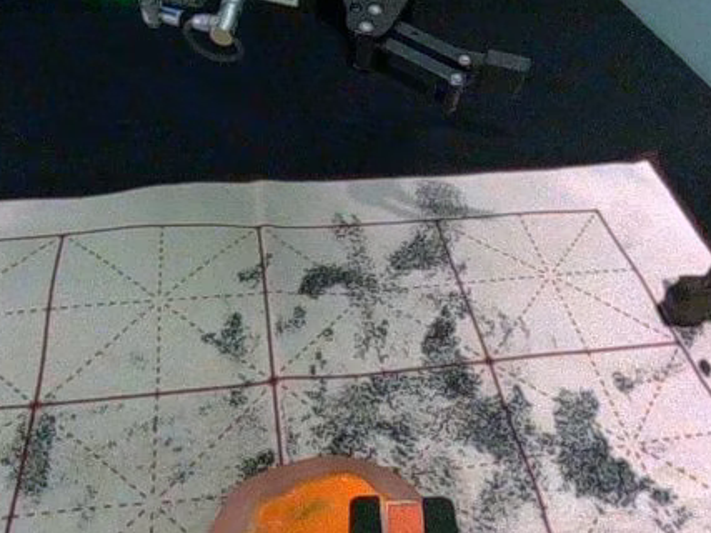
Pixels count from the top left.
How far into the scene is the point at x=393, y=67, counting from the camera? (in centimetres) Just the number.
27.4
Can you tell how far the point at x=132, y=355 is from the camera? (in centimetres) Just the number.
28.9
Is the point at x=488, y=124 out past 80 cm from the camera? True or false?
false
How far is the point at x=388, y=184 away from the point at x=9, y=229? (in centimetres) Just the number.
20.5
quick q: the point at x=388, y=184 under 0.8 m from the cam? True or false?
true
